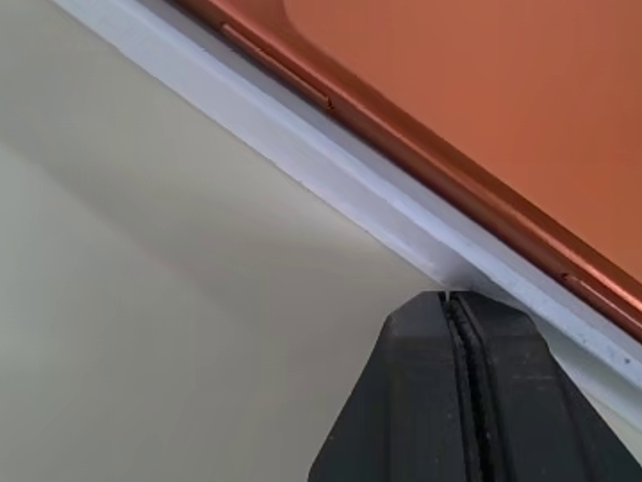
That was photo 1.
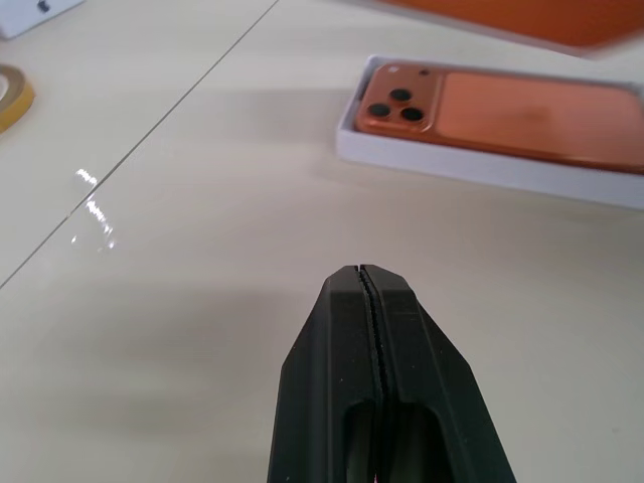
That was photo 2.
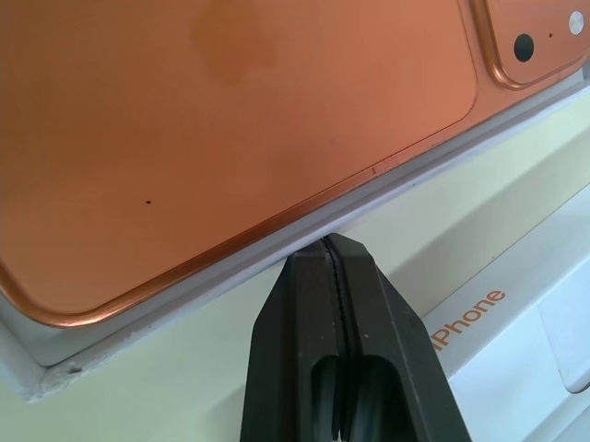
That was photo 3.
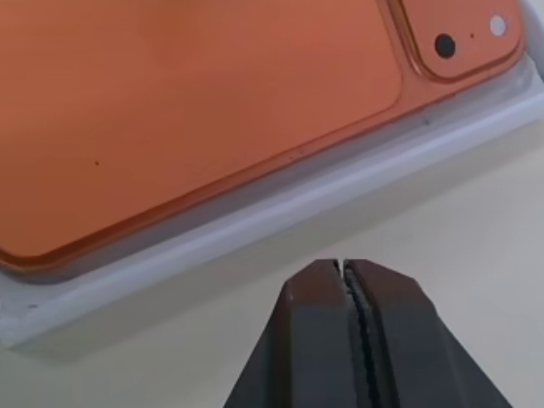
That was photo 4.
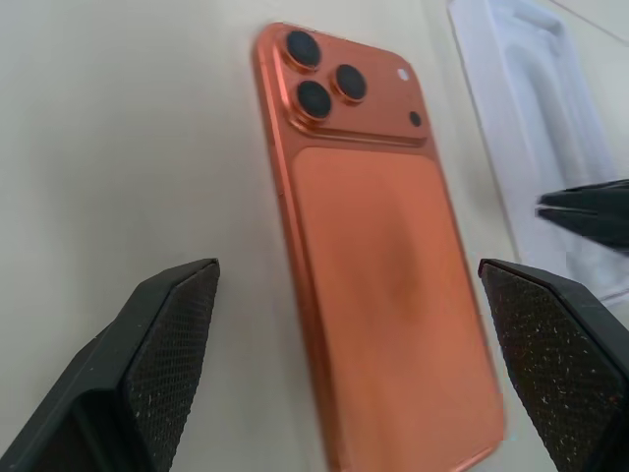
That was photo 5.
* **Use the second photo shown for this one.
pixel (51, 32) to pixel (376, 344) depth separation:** 32.7 cm
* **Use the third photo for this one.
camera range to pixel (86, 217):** 7.1 cm
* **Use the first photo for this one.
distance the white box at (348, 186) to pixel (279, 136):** 1.1 cm
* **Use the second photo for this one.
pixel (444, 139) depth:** 21.5 cm
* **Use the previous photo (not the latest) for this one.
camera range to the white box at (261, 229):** 17.9 cm
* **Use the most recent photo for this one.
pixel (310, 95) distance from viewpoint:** 12.0 cm
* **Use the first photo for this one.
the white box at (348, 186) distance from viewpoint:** 9.2 cm
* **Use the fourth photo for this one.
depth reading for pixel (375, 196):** 19.6 cm
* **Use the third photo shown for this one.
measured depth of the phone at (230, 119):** 7.8 cm
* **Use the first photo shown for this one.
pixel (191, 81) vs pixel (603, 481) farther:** pixel (191, 81)
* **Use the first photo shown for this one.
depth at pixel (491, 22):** 9.1 cm
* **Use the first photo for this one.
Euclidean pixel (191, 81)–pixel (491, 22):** 4.0 cm
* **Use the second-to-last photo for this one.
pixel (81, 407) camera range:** 15.4 cm
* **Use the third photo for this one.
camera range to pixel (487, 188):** 12.4 cm
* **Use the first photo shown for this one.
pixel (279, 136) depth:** 9.3 cm
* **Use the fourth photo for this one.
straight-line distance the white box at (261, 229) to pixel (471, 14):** 8.7 cm
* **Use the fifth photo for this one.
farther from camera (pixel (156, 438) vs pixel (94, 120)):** pixel (94, 120)
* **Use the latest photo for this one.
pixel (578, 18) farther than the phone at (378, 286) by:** 18.6 cm
